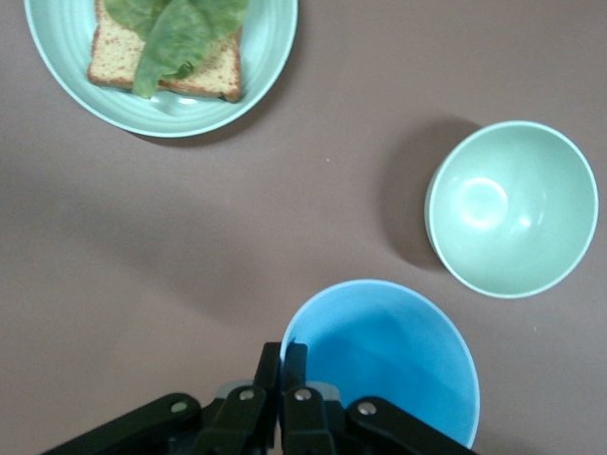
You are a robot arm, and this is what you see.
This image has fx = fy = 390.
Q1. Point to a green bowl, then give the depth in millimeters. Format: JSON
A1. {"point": [512, 209], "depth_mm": 337}

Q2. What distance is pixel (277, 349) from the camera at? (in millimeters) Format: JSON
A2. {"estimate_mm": 153}

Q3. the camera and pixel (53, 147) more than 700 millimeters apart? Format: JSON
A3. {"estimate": false}

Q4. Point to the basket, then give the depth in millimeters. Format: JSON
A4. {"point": null, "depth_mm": null}

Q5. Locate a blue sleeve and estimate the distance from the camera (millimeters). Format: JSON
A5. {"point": null, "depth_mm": null}

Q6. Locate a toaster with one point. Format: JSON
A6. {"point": null}

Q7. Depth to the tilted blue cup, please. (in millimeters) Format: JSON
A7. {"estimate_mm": 183}

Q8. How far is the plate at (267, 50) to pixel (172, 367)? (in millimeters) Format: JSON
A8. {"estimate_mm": 284}

